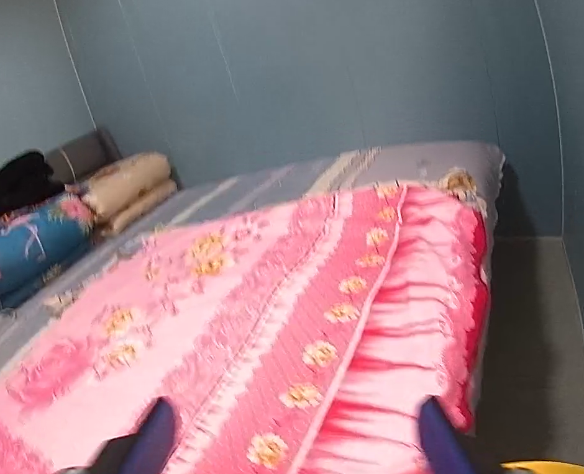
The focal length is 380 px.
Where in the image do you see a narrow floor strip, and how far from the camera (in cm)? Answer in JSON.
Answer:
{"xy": [538, 357], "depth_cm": 92.1}

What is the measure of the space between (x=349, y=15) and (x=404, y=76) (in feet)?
1.183

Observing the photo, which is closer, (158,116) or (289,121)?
(289,121)

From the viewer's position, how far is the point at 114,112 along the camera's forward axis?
2.345 m

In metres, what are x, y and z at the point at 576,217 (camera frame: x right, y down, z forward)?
(0.996, -0.115, 1.081)

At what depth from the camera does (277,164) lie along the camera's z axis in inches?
78.02

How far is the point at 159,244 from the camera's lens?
130.3cm

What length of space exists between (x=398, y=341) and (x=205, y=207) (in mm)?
1311

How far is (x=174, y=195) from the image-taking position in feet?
7.323

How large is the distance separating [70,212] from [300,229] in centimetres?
125.4

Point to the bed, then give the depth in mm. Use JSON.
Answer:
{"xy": [271, 189], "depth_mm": 1591}

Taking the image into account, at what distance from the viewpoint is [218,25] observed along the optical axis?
1730mm

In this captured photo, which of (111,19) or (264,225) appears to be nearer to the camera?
(264,225)

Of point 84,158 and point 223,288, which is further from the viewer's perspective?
point 84,158

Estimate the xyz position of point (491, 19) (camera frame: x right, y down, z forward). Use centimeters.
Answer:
(76.2, -89.8, 118.1)

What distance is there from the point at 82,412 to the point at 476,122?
64.79 inches

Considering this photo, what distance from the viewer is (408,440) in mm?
366

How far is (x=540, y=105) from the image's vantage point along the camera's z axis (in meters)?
1.242

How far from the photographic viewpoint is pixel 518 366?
921 mm
